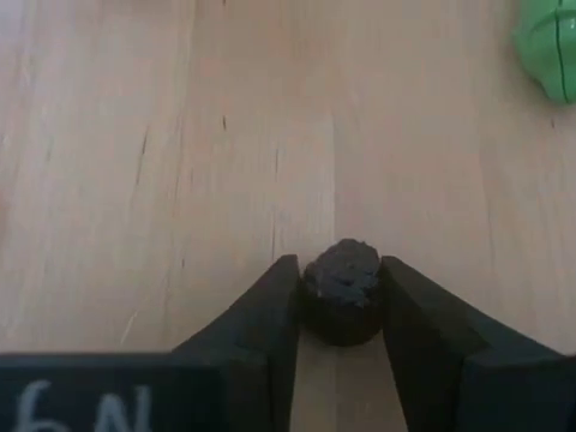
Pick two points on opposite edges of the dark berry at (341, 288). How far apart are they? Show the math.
Real size ≈ 2.6 cm
Endpoints: (339, 241), (344, 346)
Apparent size = √((344 − 339)² + (346 − 241)²) = 105 px
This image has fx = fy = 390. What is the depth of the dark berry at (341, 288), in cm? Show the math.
Distance = focal length × real size ÷ apparent size = 390 × 2.6 ÷ 105 = 9.7 cm
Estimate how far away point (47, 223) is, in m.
0.11
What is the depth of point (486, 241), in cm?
11.4
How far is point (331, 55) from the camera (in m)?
0.13
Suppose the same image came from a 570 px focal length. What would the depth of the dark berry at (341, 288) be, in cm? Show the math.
Distance = focal length × real size ÷ apparent size = 570 × 2.6 ÷ 105 = 14.1 cm
